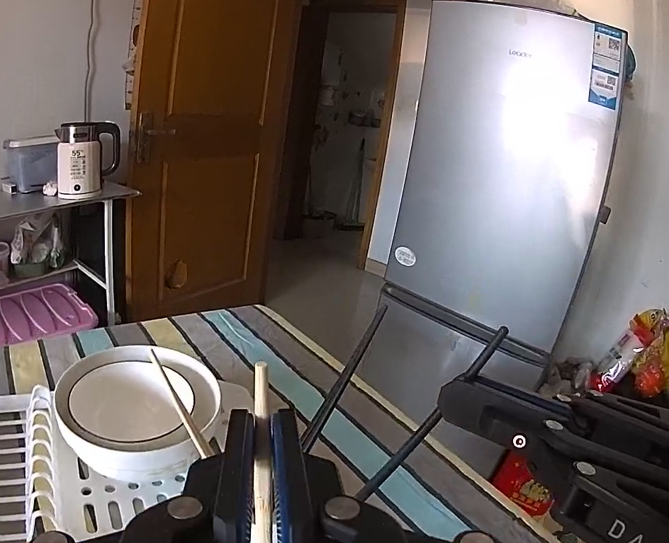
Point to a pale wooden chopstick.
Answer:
[262,522]

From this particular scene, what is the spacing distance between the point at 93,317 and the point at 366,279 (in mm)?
2064

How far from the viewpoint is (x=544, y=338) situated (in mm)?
935

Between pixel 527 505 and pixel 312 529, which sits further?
pixel 527 505

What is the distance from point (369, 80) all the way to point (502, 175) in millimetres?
2986

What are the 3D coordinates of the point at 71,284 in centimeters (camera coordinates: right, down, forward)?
(-102.3, 3.5, 148.5)

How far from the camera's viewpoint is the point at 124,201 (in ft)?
4.637

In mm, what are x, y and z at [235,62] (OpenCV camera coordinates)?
(-369, -858, 1596)

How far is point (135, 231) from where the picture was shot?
1481 mm

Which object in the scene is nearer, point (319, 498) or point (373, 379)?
point (319, 498)

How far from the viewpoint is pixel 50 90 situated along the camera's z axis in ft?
4.284

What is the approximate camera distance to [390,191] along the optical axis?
3032 mm

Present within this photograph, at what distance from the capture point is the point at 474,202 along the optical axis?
98.2 centimetres

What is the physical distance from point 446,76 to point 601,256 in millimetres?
823

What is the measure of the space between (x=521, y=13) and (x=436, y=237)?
1.956 ft

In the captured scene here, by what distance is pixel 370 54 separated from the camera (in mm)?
3257

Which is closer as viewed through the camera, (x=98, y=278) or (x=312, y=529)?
(x=312, y=529)

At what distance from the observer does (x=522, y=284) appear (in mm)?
948
